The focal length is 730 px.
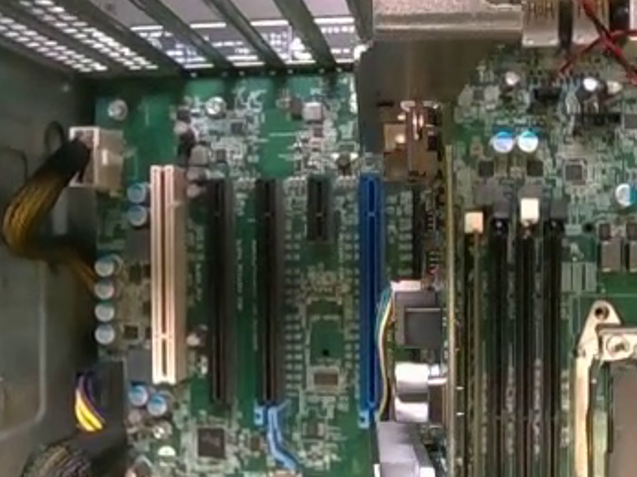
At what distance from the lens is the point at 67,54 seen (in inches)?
10.46

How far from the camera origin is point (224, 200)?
288 mm

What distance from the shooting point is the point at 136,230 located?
29.8 centimetres

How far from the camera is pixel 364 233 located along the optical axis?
0.283 m

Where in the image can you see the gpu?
[410,400]

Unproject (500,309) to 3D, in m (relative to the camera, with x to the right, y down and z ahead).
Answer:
(0.070, 0.027, 0.274)

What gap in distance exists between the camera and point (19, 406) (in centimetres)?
26.3

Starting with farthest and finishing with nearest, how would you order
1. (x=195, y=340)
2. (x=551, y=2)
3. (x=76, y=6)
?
(x=195, y=340) → (x=551, y=2) → (x=76, y=6)

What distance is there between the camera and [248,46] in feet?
0.861

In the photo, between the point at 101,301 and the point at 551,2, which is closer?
the point at 551,2

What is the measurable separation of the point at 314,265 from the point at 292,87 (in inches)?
2.85

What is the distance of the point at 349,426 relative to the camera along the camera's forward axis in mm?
288

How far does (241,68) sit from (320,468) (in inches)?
6.46

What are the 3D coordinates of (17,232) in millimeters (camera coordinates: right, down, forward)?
(-98, -2, 239)

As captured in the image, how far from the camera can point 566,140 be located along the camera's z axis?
0.276 m

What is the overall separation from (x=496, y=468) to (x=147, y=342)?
150 millimetres

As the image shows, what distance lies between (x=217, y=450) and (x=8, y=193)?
128mm

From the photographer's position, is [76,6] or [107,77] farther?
[107,77]
